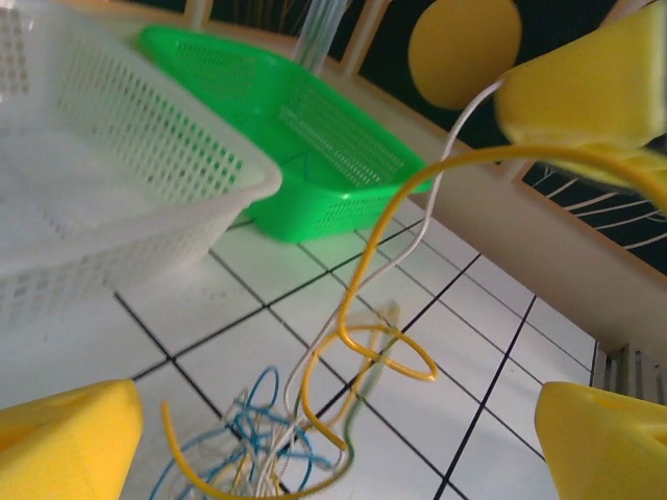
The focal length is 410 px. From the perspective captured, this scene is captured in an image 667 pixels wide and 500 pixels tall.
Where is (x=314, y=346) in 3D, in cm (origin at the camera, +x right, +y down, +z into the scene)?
(-1.5, 8.0, 35.0)

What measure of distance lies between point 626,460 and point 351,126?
582 millimetres

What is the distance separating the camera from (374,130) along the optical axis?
585mm

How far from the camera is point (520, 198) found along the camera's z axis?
0.657 m

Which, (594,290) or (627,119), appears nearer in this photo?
(627,119)

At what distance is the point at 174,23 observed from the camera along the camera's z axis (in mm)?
562

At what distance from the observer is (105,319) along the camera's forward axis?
29.5 centimetres

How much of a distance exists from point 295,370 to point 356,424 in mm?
63

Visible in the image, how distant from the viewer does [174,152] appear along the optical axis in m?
0.388

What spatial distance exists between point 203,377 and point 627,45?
288 millimetres

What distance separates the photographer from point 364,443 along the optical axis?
1.004 feet

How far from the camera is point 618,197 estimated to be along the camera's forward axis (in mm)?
584

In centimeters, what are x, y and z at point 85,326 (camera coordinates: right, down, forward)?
(-17.1, 5.2, 28.5)

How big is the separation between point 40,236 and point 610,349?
2.452 feet

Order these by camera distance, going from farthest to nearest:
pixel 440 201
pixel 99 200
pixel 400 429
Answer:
pixel 440 201, pixel 99 200, pixel 400 429

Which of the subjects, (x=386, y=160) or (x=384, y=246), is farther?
(x=386, y=160)

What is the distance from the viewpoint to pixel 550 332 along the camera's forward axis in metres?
0.546
